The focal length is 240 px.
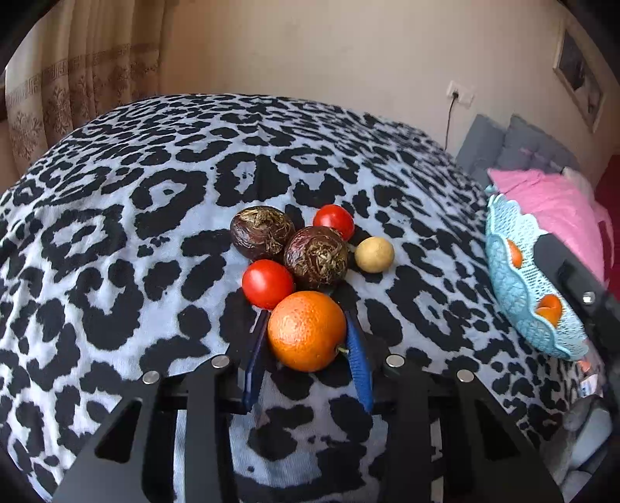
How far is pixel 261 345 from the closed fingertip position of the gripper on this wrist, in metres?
0.043

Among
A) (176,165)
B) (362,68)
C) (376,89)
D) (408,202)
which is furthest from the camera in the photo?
(376,89)

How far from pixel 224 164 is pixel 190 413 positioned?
20.4 cm

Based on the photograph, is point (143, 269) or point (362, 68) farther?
point (362, 68)

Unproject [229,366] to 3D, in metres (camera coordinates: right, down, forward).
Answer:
(-0.027, 0.038, 0.074)

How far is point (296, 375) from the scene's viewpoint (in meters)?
0.112

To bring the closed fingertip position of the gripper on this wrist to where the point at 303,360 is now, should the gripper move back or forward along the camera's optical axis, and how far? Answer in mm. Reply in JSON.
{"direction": "back", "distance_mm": 33}

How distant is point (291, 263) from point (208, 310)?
54 millimetres

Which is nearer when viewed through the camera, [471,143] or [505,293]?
[505,293]

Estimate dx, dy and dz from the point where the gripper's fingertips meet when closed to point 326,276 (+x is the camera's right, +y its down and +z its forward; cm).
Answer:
(1.1, -2.3, 0.3)

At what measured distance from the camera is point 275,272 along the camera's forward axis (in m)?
0.123

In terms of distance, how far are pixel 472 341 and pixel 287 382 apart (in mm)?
142

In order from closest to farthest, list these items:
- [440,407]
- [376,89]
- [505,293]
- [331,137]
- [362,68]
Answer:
[440,407]
[505,293]
[331,137]
[362,68]
[376,89]

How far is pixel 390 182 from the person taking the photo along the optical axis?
0.812 feet

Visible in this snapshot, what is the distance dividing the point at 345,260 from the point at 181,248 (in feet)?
0.349

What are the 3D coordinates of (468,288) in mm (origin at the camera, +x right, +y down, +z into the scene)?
(146, 30, 179)

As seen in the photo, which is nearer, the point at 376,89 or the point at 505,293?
the point at 505,293

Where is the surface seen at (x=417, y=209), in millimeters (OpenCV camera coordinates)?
(118, -50, 234)

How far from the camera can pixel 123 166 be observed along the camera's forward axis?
0.175 m

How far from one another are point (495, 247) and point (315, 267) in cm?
16.0

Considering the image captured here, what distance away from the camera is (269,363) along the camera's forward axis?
0.372ft

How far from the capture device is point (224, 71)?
2.629 ft

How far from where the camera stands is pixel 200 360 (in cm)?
10.5

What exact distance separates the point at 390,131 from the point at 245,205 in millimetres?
362

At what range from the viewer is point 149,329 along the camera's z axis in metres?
0.106

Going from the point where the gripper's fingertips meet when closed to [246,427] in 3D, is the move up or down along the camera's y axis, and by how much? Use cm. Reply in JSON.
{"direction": "down", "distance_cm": 4.6}

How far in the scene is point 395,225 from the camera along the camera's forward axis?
20.6 centimetres
